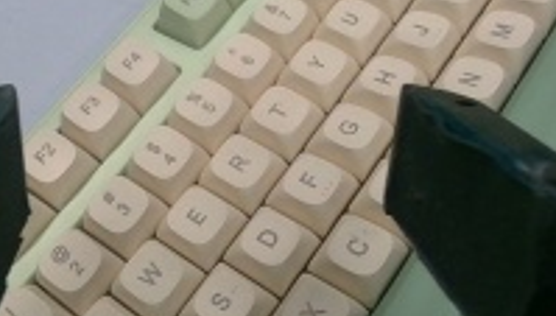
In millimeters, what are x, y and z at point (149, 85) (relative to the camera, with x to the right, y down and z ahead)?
(-38, -21, 176)

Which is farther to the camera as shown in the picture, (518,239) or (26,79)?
(26,79)

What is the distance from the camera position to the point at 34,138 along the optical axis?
0.16m

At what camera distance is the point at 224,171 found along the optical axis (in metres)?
0.16

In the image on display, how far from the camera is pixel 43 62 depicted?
0.23 metres

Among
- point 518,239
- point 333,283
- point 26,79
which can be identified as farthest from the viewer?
point 26,79

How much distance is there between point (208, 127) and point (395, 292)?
0.06 metres

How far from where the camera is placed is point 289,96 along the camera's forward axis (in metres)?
0.17

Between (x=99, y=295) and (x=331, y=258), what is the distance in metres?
0.06

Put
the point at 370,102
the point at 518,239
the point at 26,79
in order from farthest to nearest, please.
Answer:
the point at 26,79 > the point at 370,102 > the point at 518,239

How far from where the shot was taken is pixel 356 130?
0.16 meters

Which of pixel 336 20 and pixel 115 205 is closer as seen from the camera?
pixel 115 205

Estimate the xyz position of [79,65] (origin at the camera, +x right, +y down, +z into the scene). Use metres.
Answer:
(-0.079, -0.037, 0.232)

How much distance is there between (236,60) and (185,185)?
0.04 m

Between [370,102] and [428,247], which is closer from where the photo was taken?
[428,247]

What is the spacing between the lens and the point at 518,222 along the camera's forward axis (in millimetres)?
85

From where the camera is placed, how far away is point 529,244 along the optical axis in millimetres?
83

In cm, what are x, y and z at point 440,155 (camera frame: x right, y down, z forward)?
(2.5, 0.0, 10.1)

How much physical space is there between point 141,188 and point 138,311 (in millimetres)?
32

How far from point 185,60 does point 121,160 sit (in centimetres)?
4.0

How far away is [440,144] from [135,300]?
0.08 m

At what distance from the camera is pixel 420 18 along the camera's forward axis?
0.18m

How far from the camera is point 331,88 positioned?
17.3cm
